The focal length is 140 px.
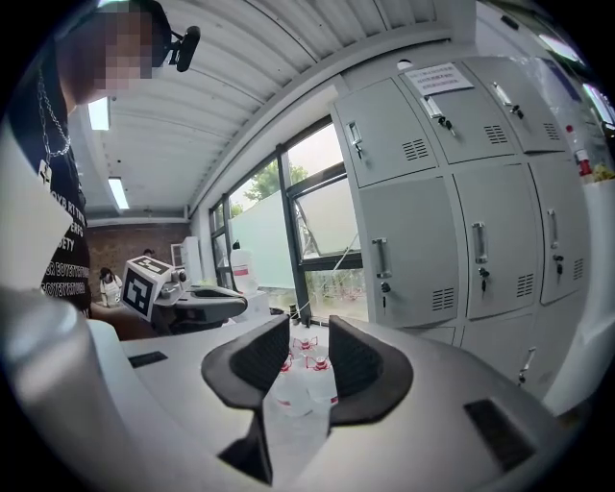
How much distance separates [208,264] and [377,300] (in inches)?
147.52

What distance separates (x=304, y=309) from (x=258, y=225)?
1.354 meters

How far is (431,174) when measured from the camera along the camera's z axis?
12.78 inches

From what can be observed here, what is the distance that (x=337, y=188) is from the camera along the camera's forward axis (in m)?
1.351

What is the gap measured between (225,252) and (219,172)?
164.8cm

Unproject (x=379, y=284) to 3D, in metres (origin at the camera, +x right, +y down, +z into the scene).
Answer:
(0.199, 0.113, 0.383)

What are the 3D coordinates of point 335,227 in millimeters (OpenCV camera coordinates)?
(264, -177, 1407)

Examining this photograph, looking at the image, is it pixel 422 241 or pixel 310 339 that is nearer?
pixel 422 241

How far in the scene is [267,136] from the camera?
4.771ft

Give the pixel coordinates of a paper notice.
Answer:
[437, 77]

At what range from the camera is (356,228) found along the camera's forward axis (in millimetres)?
1287

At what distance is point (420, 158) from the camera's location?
1.107ft

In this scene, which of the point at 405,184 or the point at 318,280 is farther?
the point at 318,280

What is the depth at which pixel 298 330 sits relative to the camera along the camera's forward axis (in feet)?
4.879

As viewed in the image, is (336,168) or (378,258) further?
(336,168)

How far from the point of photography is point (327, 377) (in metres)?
0.713

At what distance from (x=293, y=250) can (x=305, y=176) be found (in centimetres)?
84.7

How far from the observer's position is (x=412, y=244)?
0.352 meters
